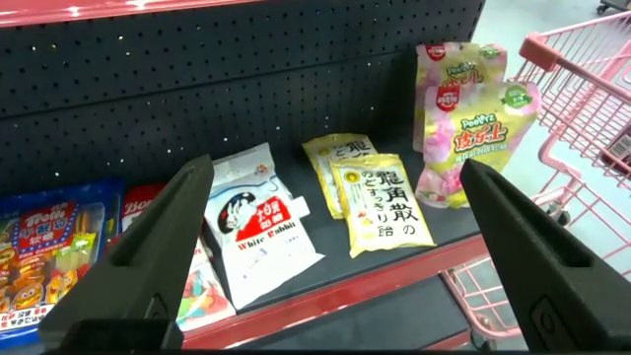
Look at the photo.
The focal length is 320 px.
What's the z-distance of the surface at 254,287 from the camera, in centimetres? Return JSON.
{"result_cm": 43.7}

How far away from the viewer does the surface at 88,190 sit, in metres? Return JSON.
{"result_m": 0.514}

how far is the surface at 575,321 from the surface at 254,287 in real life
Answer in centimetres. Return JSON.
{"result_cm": 40.7}

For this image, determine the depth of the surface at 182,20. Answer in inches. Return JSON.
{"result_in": 16.8}

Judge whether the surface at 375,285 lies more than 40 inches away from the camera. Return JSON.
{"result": false}

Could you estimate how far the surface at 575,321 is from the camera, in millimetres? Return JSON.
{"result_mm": 71}

